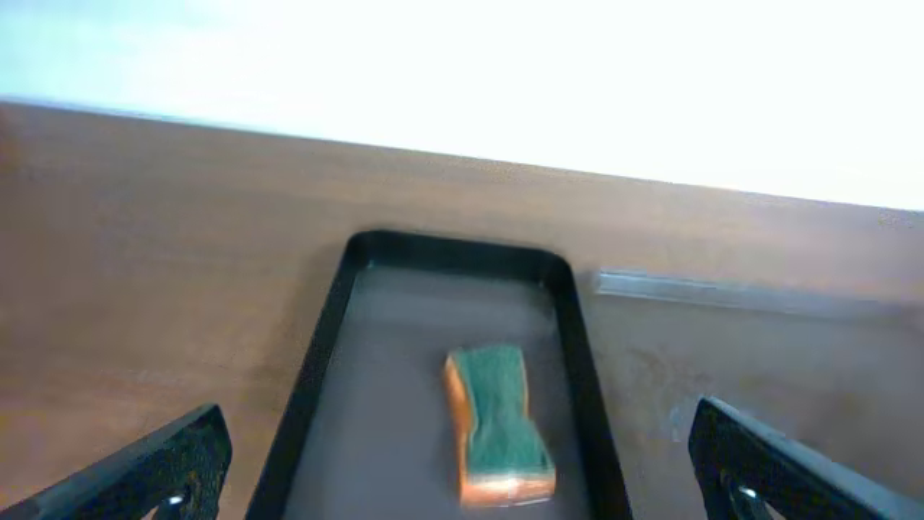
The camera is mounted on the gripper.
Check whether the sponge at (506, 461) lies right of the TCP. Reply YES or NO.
YES
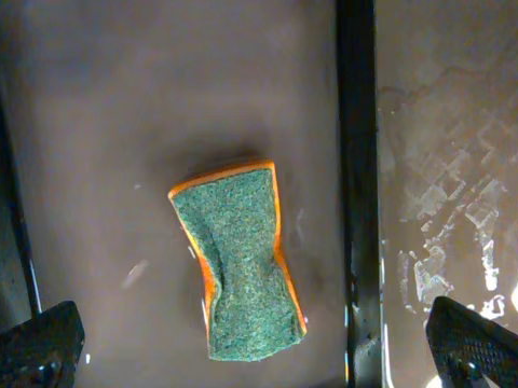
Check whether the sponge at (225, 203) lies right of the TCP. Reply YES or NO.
NO
